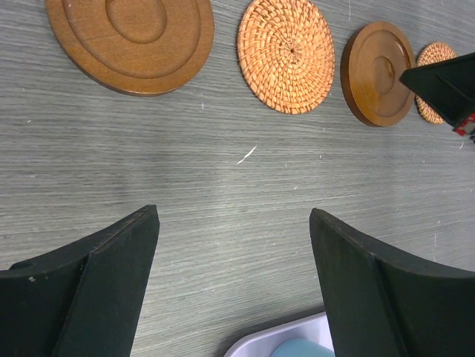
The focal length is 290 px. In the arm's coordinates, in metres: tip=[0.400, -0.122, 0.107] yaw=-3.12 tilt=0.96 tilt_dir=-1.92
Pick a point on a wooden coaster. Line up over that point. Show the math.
Wooden coaster: pixel (142, 47)
Where the gripper would land: (182, 199)
Gap right in the picture ≈ -0.034 m
Gap up in the picture ≈ 0.108 m
Picture right, in the arm's axes = (cos(yaw), sin(yaw)) = (cos(-3.12), sin(-3.12)) = (-1.000, -0.022)
Picture up, in the arm's axes = (-sin(yaw), cos(yaw)) = (0.022, -1.000)
Move = gap right * picture right + gap up * picture up = -0.034 * (-1.000, -0.022) + 0.108 * (0.022, -1.000) = (0.036, -0.107) m
Goal = tip + move = (0.400, -0.122) + (0.036, -0.107) = (0.436, -0.229) m
Distance to move = sqrt(0.036^2 + (-0.107)^2) = 0.113 m
Lined up already (within 0.02 m)? 0.113 >= 0.02, so no
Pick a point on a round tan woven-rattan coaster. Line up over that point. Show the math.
Round tan woven-rattan coaster: pixel (286, 52)
Where the gripper would land: (182, 199)
Gap right in the picture ≈ 0.090 m
Gap up in the picture ≈ 0.129 m
Picture right, in the arm's axes = (cos(yaw), sin(yaw)) = (cos(-3.12), sin(-3.12)) = (-1.000, -0.022)
Picture up, in the arm's axes = (-sin(yaw), cos(yaw)) = (0.022, -1.000)
Move = gap right * picture right + gap up * picture up = 0.090 * (-1.000, -0.022) + 0.129 * (0.022, -1.000) = (-0.087, -0.131) m
Goal = tip + move = (0.400, -0.122) + (-0.087, -0.131) = (0.313, -0.253) m
Distance to move = sqrt((-0.087)^2 + (-0.131)^2) = 0.157 m
Lined up already (within 0.02 m)? 0.157 >= 0.02, so no
